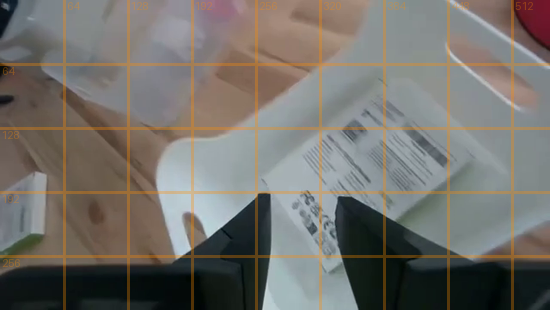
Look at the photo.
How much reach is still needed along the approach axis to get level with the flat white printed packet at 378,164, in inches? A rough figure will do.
3

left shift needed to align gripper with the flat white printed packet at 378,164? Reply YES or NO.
NO

